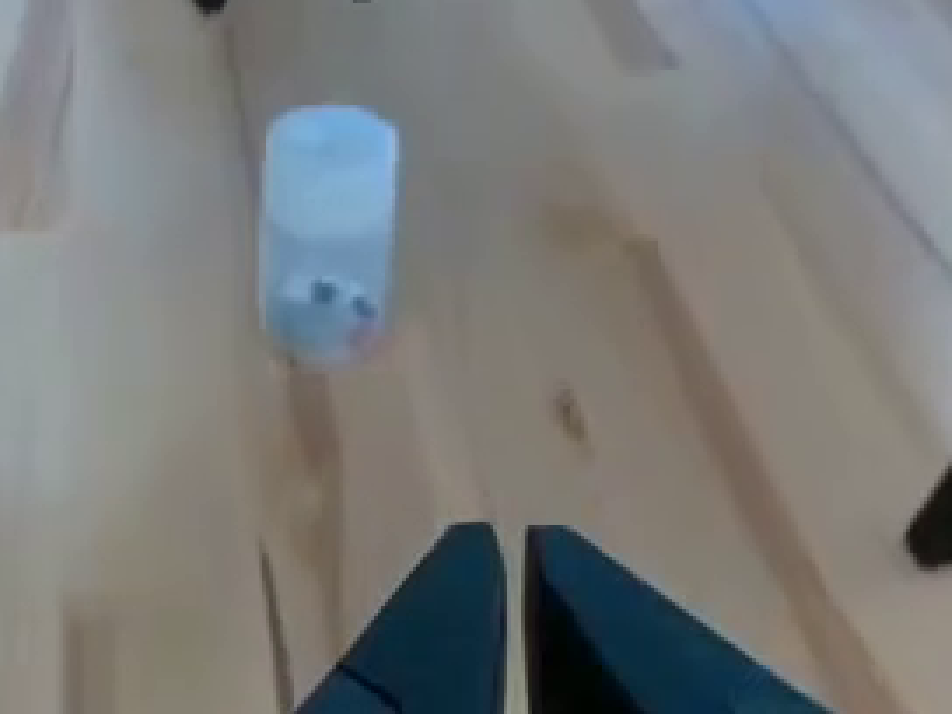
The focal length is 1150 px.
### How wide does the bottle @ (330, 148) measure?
approximately 34 mm

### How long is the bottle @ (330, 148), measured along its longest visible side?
approximately 68 mm

